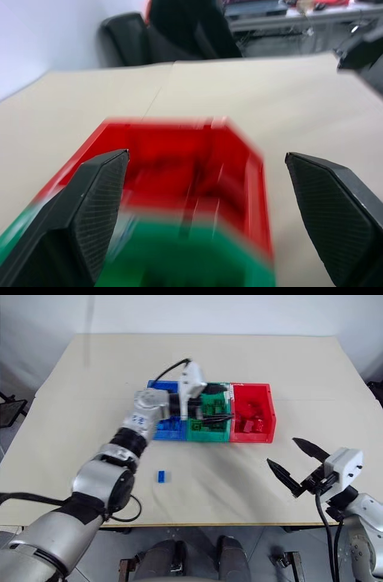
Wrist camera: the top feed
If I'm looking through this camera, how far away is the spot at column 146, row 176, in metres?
0.255 m
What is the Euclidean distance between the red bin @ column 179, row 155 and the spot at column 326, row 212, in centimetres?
20.2 cm
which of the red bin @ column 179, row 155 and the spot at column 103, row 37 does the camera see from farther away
The spot at column 103, row 37
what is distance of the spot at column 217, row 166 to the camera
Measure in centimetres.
24.0 cm
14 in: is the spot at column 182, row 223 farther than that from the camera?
No
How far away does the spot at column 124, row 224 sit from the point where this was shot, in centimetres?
14.8 cm
